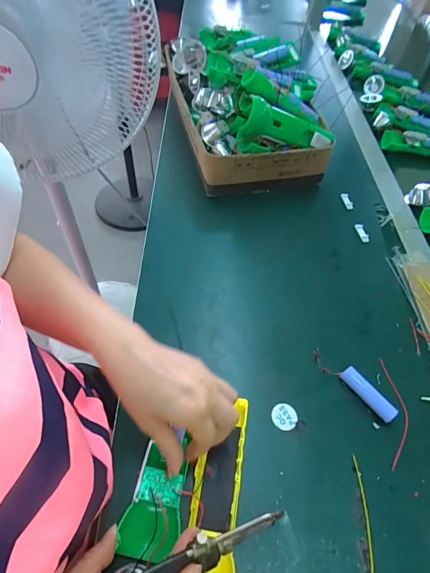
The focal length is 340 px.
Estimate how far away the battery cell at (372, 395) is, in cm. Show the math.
Edges: (344, 370), (394, 419)
True size ≈ 7.8 cm
Size in the image = √((394 − 344)² + (419 − 370)²) = 70 px
Distance from the camera = focal length × true size ÷ size in the image = 340 × 7.8 ÷ 70 = 37.9 cm
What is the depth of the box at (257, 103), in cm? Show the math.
Edges: (218, 26), (271, 189)
True size ≈ 31.7 cm
Size in the image = √((271 − 218)² + (189 − 26)²) = 171 px
Distance from the camera = focal length × true size ÷ size in the image = 340 × 31.7 ÷ 171 = 63.0 cm
